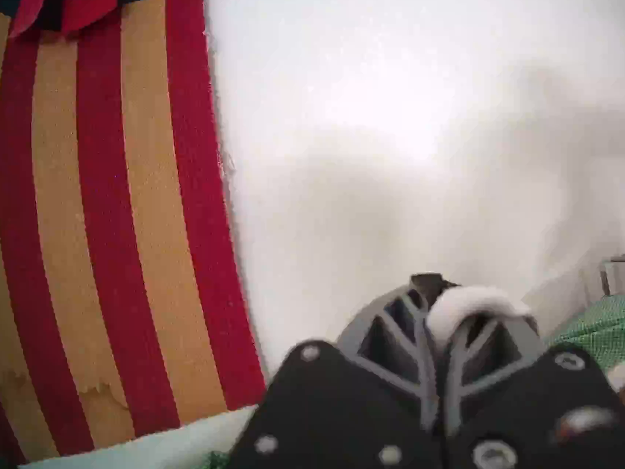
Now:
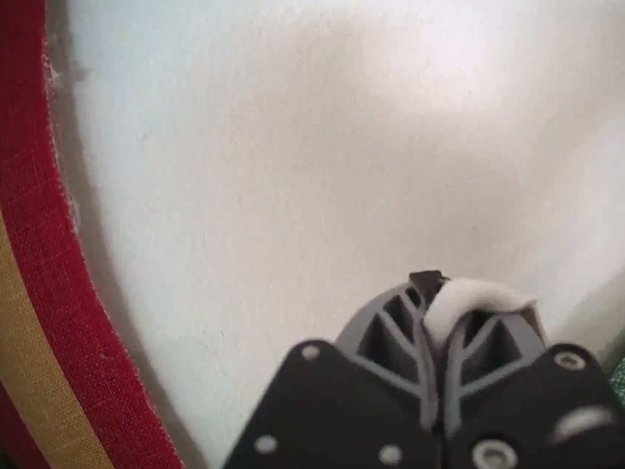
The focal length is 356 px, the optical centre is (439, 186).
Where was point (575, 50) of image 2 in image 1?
[484, 151]
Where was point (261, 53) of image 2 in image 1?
[314, 164]
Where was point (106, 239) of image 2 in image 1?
[241, 245]
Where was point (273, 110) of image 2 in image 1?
[319, 189]
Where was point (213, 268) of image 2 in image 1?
[289, 263]
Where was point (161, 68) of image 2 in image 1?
[271, 170]
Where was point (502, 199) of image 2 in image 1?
[439, 238]
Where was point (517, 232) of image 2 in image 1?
[450, 259]
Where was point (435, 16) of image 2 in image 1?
[397, 141]
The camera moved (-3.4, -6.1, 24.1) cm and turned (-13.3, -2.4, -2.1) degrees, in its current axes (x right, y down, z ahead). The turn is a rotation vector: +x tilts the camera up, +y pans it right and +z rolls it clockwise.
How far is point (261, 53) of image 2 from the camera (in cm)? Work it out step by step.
Match in image 1: (314, 164)
Lens distortion: too large to triangulate
Depth by eye ≈ 20.1 cm
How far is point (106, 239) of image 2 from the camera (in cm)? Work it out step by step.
Match in image 1: (241, 245)
Lens distortion: too large to triangulate
Depth by eye ≈ 15.9 cm
